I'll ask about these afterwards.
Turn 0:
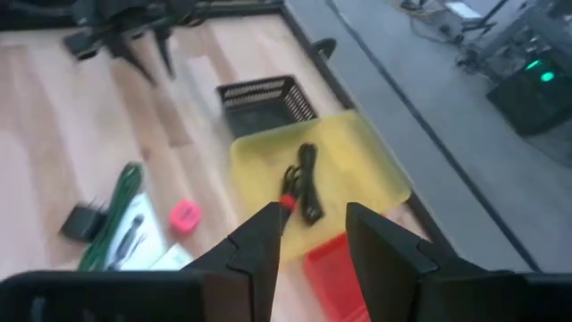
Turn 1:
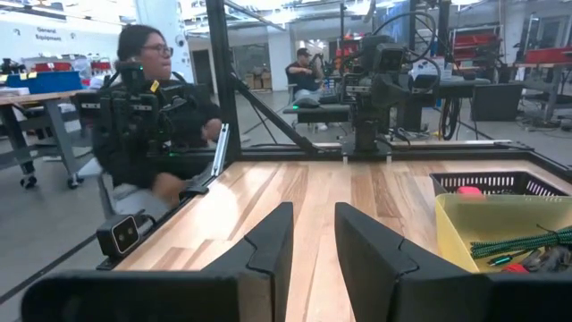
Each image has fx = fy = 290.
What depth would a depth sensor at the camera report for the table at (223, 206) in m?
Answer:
0.56 meters
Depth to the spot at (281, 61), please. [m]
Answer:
4.09 meters
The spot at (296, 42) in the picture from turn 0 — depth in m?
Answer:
0.68 meters
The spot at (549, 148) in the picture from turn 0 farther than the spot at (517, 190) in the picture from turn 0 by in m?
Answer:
0.33 meters
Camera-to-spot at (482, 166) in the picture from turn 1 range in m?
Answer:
0.66 meters
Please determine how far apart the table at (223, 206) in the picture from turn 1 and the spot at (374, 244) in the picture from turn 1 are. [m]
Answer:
0.51 meters
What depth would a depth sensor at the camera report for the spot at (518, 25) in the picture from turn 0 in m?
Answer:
2.46 meters
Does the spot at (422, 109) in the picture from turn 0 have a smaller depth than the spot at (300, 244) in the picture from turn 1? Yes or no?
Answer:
no
